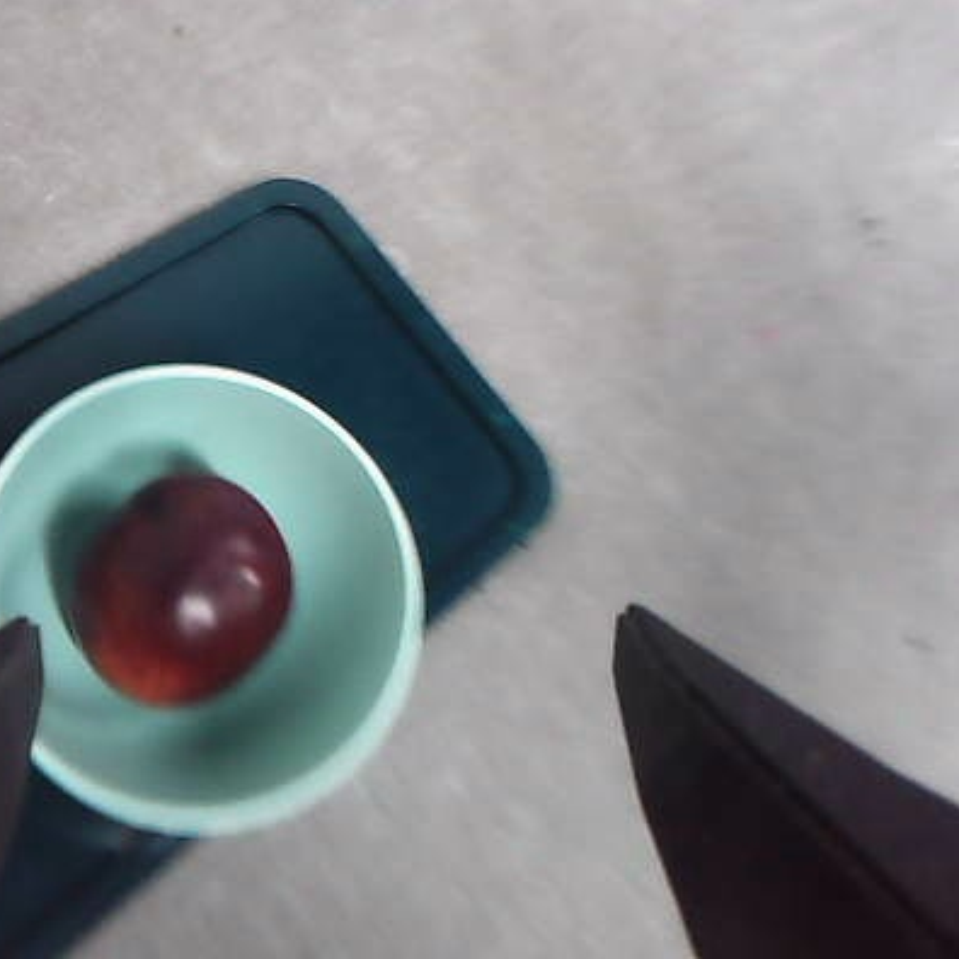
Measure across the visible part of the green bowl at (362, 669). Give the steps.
Actual size ≈ 12.7 cm
Edges: (89, 384), (305, 807)
Size in pixels = √((305 − 89)² + (807 − 384)²) = 475 px
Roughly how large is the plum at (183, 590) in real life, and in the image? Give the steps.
Actual size ≈ 6.4 cm
Edges: (100, 674), (264, 510)
Size in pixels = √((264 − 100)² + (674 − 510)²) = 232 px
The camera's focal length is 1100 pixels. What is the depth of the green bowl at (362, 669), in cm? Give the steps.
Distance from the camera = focal length × actual size ÷ size in pixels = 1100 × 12.7 ÷ 475 = 29.4 cm
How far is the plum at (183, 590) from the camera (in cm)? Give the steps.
Distance from the camera = focal length × actual size ÷ size in pixels = 1100 × 6.4 ÷ 232 = 30.3 cm
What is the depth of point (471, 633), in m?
0.38
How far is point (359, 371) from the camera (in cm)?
39.9
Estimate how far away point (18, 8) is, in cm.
42.3
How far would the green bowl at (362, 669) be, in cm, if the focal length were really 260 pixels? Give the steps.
Distance from the camera = focal length × actual size ÷ size in pixels = 260 × 12.7 ÷ 475 = 7.0 cm
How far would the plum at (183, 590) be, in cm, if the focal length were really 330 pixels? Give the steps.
Distance from the camera = focal length × actual size ÷ size in pixels = 330 × 6.4 ÷ 232 = 9.1 cm
